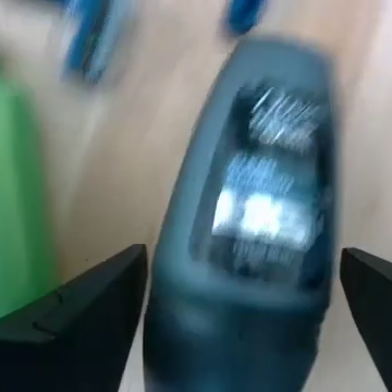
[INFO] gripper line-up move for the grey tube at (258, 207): 0.1 centimetres to the right, 2.3 centimetres up
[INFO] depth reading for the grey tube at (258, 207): 9.0 centimetres
